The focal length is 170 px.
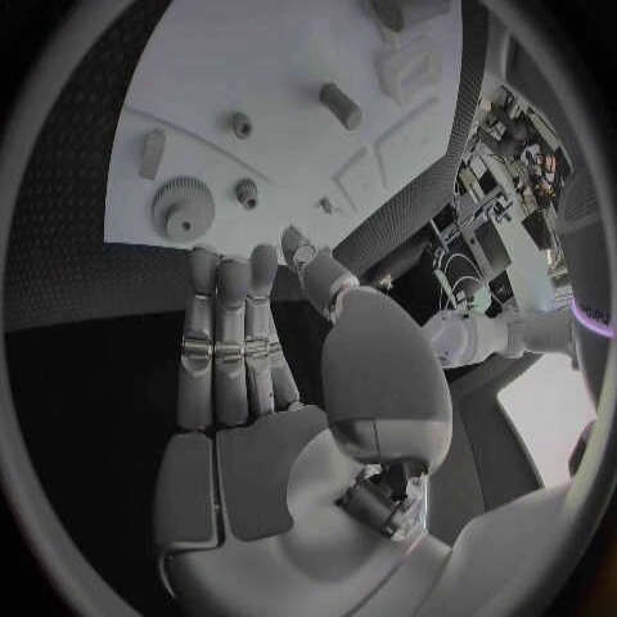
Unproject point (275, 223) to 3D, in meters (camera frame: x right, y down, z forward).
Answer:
(-0.039, -0.093, 0.226)

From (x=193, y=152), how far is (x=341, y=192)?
197 mm

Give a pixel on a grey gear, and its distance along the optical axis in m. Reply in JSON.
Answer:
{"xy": [179, 210], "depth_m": 0.114}

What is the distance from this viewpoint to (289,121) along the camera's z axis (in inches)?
4.27

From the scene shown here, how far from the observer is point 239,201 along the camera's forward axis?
151 millimetres

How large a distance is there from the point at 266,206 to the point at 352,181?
0.12 m

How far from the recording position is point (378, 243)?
1.682 ft

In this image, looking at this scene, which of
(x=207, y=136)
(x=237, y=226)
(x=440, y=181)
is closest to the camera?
(x=207, y=136)

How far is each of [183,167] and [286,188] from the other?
0.11m

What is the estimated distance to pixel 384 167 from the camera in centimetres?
21.6

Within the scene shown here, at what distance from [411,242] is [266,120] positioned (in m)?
1.36

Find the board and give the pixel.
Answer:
[257,66]

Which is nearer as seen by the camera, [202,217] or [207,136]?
[207,136]

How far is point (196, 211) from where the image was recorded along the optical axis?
0.13 metres

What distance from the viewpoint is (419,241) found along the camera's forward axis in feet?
3.65

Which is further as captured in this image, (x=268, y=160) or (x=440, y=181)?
(x=440, y=181)

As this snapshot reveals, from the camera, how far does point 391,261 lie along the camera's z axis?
1.24 metres

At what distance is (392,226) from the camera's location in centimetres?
44.9

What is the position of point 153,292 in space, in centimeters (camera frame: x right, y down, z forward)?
(-22.0, -1.8, 19.6)
